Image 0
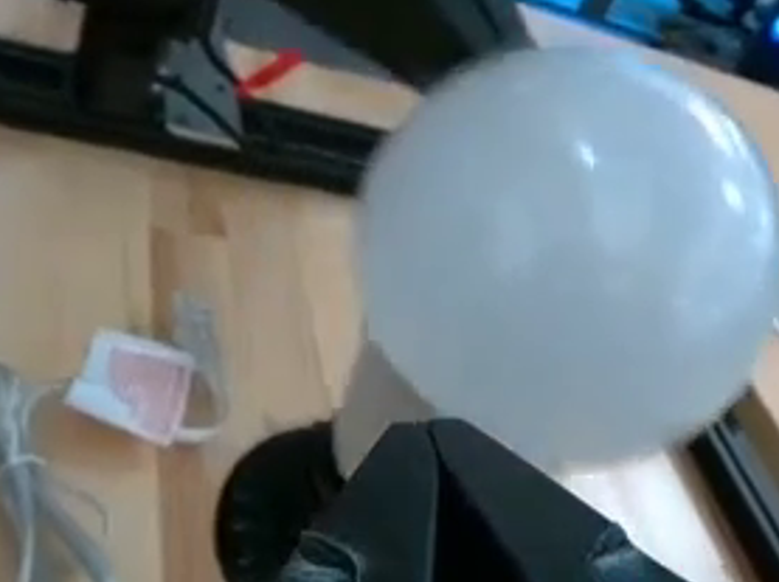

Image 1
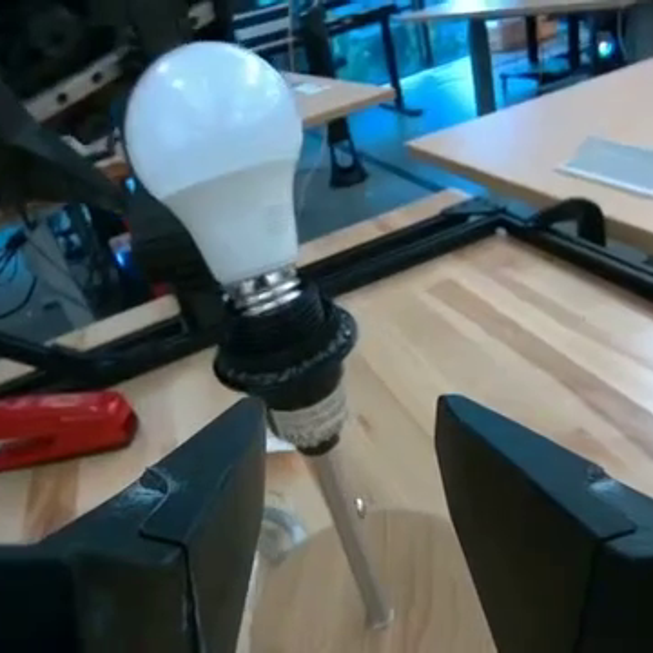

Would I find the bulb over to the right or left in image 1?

left

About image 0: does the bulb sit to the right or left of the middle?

right

